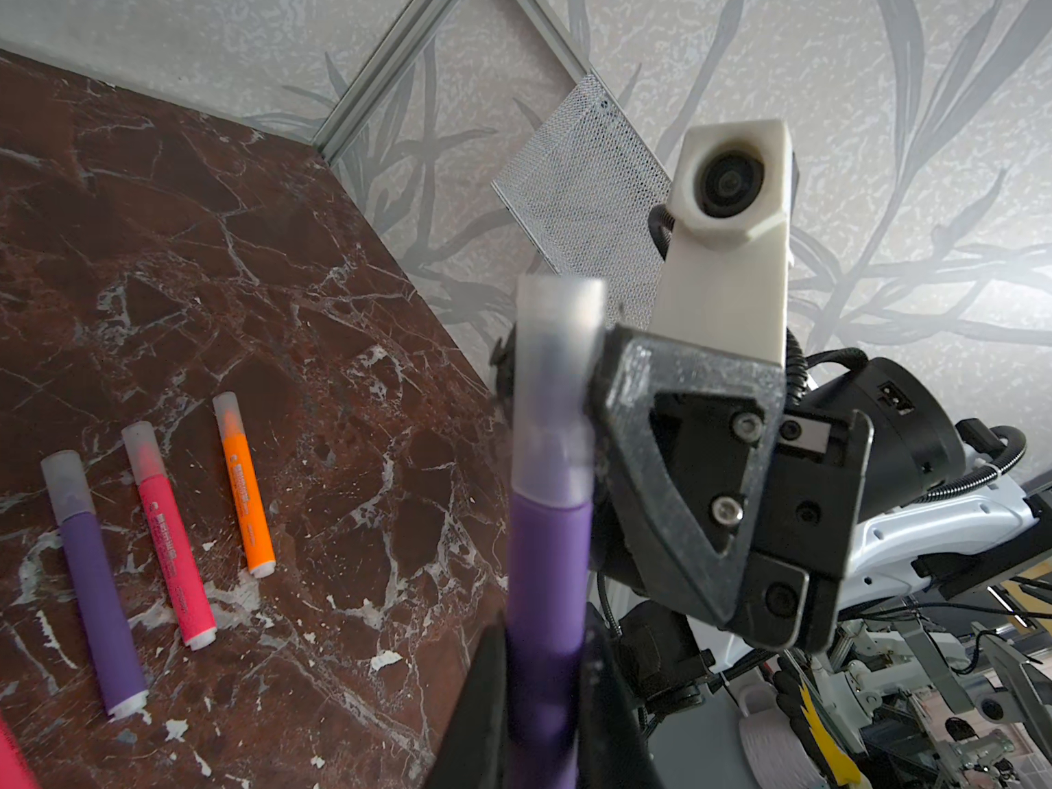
Input: Do you know how wide the frosted tubular cap at [558, 302] is? (Unit: cm)
Output: Probably around 1.2 cm.
Input: Quick one: the translucent pen cap at [64, 474] or the frosted tubular cap at [558, 302], which is farther out from the camera?
Output: The translucent pen cap is the more distant one.
